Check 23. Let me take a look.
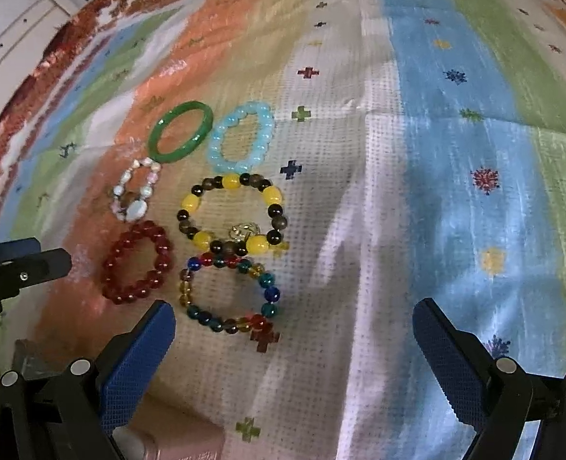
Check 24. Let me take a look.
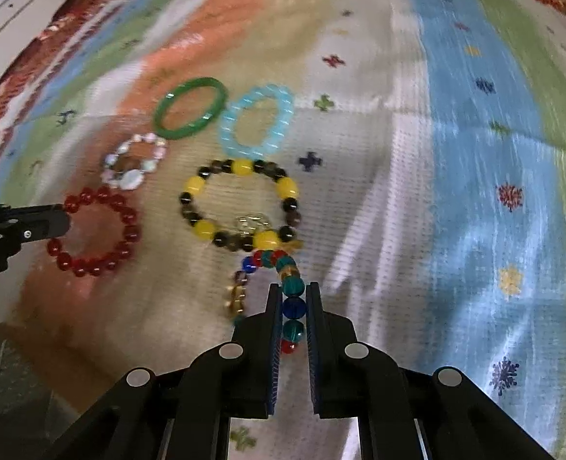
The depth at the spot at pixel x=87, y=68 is 0.352 m.
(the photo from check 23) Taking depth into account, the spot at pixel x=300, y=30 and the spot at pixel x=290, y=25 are 0.027 m apart.
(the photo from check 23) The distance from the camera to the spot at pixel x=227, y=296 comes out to 0.188 m.
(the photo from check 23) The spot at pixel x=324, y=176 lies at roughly 0.205 m from the camera.
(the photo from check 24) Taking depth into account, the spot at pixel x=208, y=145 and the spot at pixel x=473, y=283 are 0.209 m apart.
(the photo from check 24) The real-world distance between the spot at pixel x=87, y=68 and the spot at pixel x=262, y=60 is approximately 0.326 m.
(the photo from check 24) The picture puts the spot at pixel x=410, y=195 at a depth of 0.174 m.
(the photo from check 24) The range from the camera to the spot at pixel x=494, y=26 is 0.244 m.
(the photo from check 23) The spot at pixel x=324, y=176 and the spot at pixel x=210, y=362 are 0.145 m apart.
